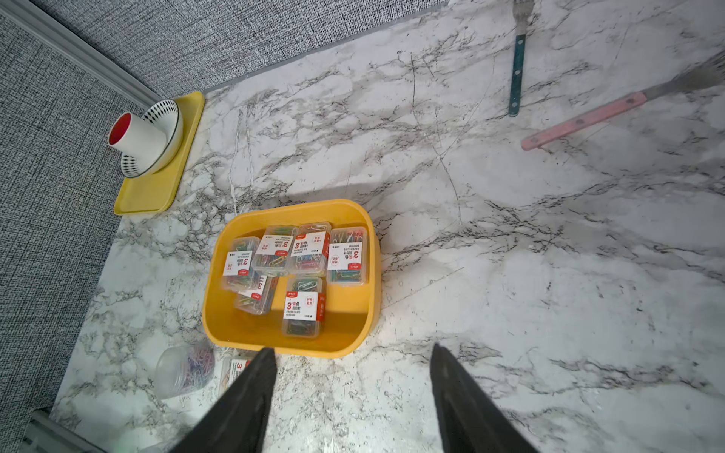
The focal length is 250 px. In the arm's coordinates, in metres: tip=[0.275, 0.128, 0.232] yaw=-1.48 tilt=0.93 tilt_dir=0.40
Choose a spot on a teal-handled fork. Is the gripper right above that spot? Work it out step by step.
Teal-handled fork: pixel (517, 75)
Going straight down, the gripper lands at: (430, 347)
Error right in the image ≈ 0.150 m
Error up in the image ≈ 0.312 m
Image right, in the arm's axes = (cos(yaw), sin(yaw)) = (cos(-1.48), sin(-1.48)) = (0.091, -0.996)
Image up, in the arm's axes = (-sin(yaw), cos(yaw)) = (0.996, 0.091)
Move = error right * image right + error up * image up = 0.150 * (0.091, -0.996) + 0.312 * (0.996, 0.091) = (0.324, -0.121) m
Target = tip + move = (0.275, 0.128) + (0.324, -0.121) = (0.599, 0.007) m
Length of the move = sqrt(0.324^2 + (-0.121)^2) = 0.346 m
Lined up (within 0.02 m)? 0.346 >= 0.02, so no
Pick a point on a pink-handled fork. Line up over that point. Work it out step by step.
Pink-handled fork: pixel (584, 119)
Going straight down, the gripper lands at: (430, 347)
Error right in the image ≈ 0.198 m
Error up in the image ≈ 0.226 m
Image right, in the arm's axes = (cos(yaw), sin(yaw)) = (cos(-1.48), sin(-1.48)) = (0.091, -0.996)
Image up, in the arm's axes = (-sin(yaw), cos(yaw)) = (0.996, 0.091)
Move = error right * image right + error up * image up = 0.198 * (0.091, -0.996) + 0.226 * (0.996, 0.091) = (0.243, -0.177) m
Target = tip + move = (0.275, 0.128) + (0.243, -0.177) = (0.518, -0.049) m
Length of the move = sqrt(0.243^2 + (-0.177)^2) = 0.301 m
Lined up before the move (within 0.02 m)? 0.301 >= 0.02, so no
